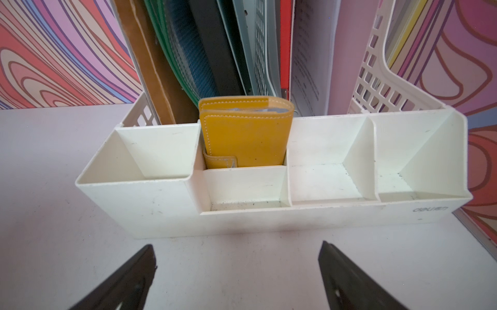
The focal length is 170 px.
Can the hand, opened 30mm, get around the yellow wallet near [246, 134]?
Answer:
No
I'd like to know the distance between the yellow wallet near [246, 134] and the white desk organiser near [161, 209]. Measure in mm. Number only.
Answer:
89
So how far away from us is the yellow wallet near [246, 134] in this picture (mm)? Number only.
Answer:
141
